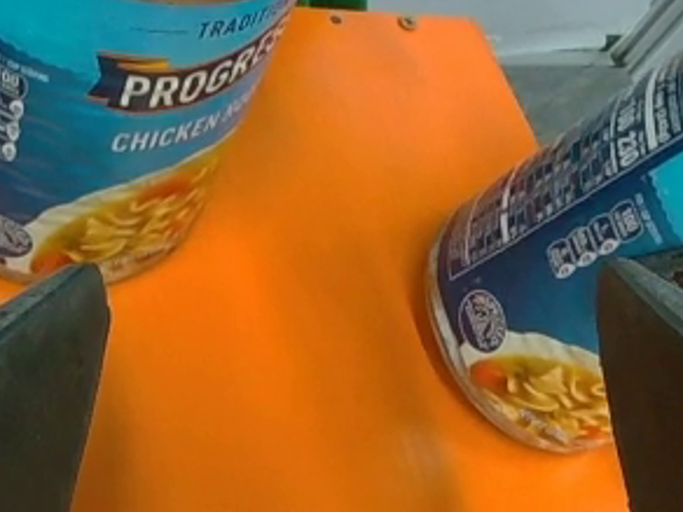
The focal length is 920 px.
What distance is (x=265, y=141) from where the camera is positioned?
29.8 centimetres

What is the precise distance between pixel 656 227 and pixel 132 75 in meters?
0.12

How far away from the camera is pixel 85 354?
0.460ft

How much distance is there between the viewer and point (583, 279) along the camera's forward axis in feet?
0.73

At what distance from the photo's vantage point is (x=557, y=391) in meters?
0.25

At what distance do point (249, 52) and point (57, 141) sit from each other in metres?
0.04

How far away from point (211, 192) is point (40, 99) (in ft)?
0.33

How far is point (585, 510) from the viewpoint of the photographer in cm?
27.1

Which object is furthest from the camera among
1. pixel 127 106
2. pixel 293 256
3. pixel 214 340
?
pixel 293 256

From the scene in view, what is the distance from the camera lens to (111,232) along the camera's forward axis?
225 mm

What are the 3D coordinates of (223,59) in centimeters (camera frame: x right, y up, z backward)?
(-2.4, 4.0, -18.4)

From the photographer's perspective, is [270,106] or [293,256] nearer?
[293,256]

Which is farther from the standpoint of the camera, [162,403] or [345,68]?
[345,68]

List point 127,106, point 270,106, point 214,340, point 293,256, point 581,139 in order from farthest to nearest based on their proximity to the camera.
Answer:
point 270,106 → point 293,256 → point 214,340 → point 581,139 → point 127,106

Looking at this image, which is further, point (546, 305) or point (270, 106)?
point (270, 106)

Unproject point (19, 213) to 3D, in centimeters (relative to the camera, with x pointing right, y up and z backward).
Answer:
(-7.5, 1.0, -21.3)

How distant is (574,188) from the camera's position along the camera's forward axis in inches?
8.79

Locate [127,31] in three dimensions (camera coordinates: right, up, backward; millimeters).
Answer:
(-40, 42, -166)

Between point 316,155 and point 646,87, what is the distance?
0.12 m

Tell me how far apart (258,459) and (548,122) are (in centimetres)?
73.8

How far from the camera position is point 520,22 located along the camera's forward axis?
3.059 ft

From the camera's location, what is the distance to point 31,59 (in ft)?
0.57

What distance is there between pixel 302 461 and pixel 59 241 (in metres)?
0.08
